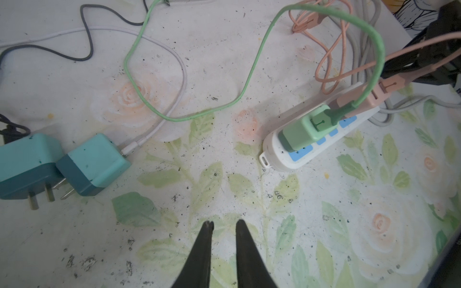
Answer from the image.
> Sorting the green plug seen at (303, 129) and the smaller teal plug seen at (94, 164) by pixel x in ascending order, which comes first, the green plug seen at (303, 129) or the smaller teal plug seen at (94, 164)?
the smaller teal plug
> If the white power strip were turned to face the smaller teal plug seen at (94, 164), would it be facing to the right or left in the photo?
left
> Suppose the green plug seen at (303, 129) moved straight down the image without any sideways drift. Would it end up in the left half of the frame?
no
